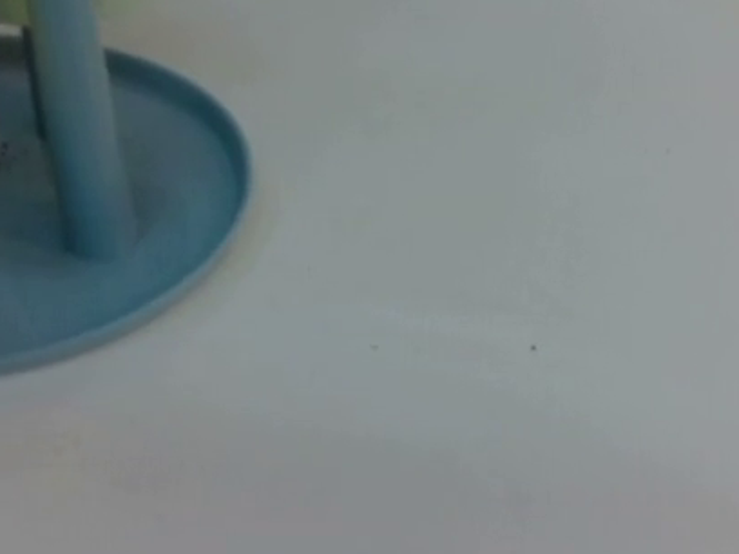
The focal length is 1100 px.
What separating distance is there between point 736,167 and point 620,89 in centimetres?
6.4

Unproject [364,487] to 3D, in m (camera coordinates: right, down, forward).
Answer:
(-0.001, 0.059, 0.308)

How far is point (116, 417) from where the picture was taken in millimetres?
322

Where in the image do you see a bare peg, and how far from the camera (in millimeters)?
(69, 78), 334 millimeters

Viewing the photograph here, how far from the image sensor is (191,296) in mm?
360

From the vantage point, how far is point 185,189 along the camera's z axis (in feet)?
1.319

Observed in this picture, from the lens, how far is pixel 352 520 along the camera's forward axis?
29.9cm

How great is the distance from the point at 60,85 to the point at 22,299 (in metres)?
0.070

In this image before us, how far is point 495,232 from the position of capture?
1.293 ft

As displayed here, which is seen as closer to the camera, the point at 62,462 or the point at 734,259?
the point at 62,462

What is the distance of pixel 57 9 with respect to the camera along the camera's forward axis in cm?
32.1

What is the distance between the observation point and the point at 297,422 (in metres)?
0.323

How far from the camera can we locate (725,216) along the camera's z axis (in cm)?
40.9

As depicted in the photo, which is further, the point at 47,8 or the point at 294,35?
the point at 294,35

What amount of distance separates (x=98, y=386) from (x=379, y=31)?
0.231 m

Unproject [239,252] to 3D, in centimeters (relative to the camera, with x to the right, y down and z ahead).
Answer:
(-4.4, -0.8, 37.8)

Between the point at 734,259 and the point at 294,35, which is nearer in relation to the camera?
the point at 734,259

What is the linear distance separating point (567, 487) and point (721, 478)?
0.046 m
